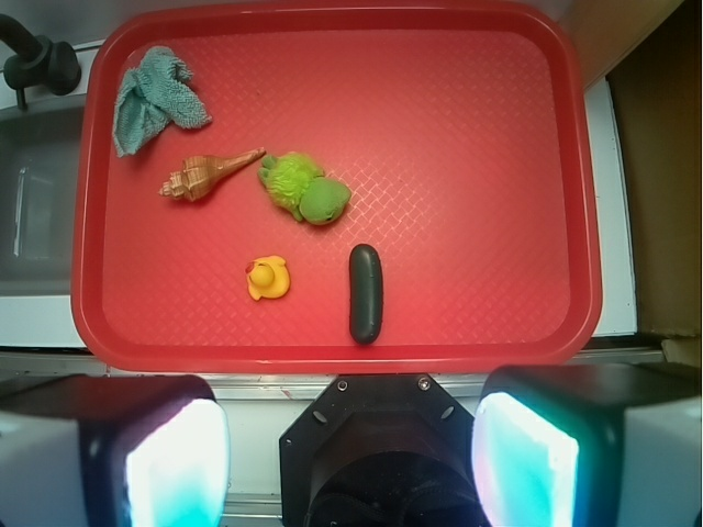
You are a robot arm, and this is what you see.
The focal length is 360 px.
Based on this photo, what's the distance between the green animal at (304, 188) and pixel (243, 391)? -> 16 cm
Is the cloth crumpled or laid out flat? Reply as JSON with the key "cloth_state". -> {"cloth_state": "crumpled"}
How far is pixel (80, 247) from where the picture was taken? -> 28 cm
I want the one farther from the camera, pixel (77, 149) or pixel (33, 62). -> pixel (77, 149)
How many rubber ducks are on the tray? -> Just one
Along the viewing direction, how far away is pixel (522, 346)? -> 27 cm
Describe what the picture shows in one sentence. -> A red tray seen from above holds a teal cloth, a spiral seashell, a fuzzy green toy animal, a small yellow rubber duck and a dark green cylindrical object, with a gripper at the bottom of the view.
